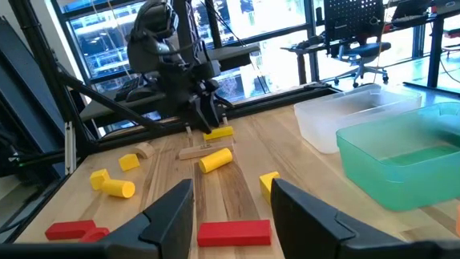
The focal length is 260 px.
In this image, the green bin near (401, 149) sits on the gripper's right.
Lining up the fingers on the red block near (249, 232) means moving them 3.5 cm right and 15.1 cm down.
The approach-axis offset between the TCP and the green bin is 28.5 cm.
The forward distance from the fingertips along the gripper's pointing direction to the red block near (249, 232) is 15.9 cm.
